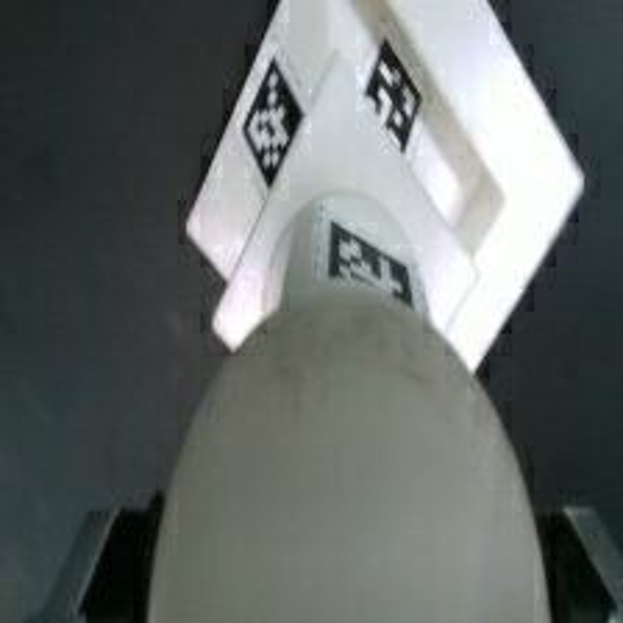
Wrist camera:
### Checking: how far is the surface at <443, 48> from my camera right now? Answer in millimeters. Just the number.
157

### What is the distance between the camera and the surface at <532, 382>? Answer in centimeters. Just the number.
21.4

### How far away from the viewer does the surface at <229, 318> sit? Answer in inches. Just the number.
5.4

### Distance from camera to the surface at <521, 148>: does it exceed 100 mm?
yes

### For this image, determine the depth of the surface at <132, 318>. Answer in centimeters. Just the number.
20.1

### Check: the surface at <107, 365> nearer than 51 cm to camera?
yes

